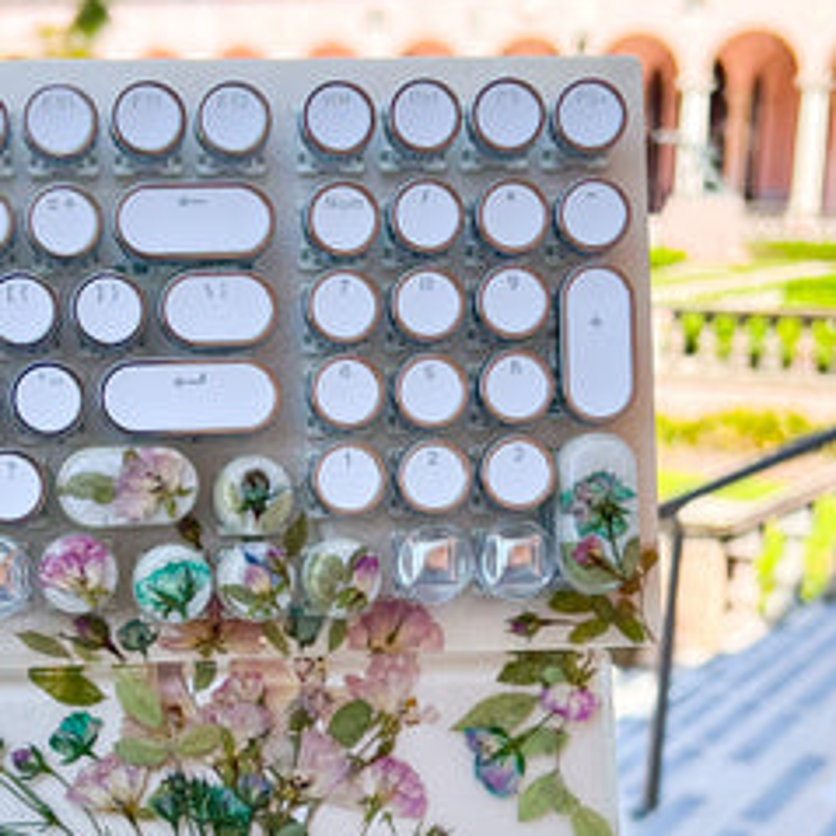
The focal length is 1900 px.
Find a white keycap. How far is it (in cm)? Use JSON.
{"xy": [190, 397], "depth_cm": 42.2}
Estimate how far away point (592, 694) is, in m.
0.45
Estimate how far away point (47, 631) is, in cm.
42.5
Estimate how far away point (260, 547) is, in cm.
42.6
